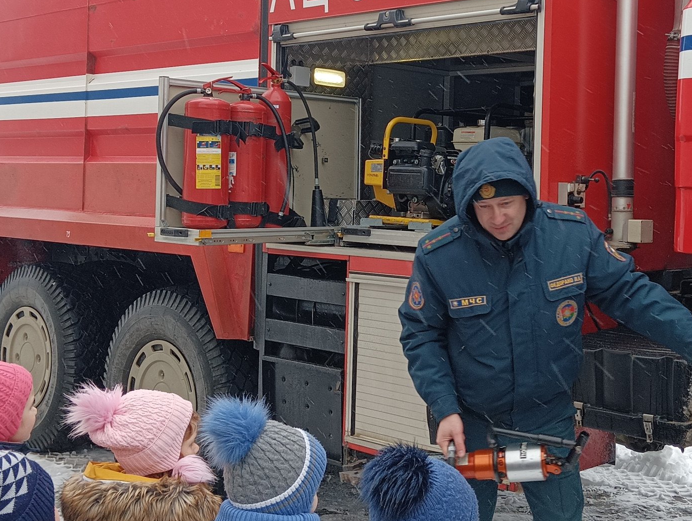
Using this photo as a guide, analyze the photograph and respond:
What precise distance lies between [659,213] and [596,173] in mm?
385

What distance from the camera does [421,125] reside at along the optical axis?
15.6 feet

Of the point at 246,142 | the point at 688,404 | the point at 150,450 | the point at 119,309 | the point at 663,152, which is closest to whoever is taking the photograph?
the point at 150,450

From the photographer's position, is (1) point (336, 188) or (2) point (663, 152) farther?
(1) point (336, 188)

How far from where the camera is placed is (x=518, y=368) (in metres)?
2.79

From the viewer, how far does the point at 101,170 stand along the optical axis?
5303mm

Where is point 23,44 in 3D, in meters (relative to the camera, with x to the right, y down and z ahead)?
(-1.95, -1.33, 5.90)

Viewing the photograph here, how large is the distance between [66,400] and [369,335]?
2.44m

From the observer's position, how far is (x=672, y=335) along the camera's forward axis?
271 cm

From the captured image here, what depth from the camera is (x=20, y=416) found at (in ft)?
8.51

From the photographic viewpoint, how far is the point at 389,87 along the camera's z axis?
492cm

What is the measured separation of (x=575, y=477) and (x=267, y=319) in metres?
2.04

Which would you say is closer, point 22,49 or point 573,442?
point 573,442

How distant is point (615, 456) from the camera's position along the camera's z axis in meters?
4.02

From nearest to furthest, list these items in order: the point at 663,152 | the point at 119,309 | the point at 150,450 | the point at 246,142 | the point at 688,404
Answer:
the point at 150,450 → the point at 688,404 → the point at 663,152 → the point at 246,142 → the point at 119,309

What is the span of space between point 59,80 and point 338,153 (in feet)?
6.31

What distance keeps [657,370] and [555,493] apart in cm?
52

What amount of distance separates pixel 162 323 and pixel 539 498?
8.80 ft

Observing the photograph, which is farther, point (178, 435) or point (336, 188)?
point (336, 188)

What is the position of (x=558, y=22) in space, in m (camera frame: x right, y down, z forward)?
(0.75, -0.84, 3.21)

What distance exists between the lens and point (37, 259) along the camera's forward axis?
237 inches

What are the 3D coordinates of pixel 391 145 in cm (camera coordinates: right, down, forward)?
(21, -54, 443)

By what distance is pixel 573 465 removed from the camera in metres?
2.80
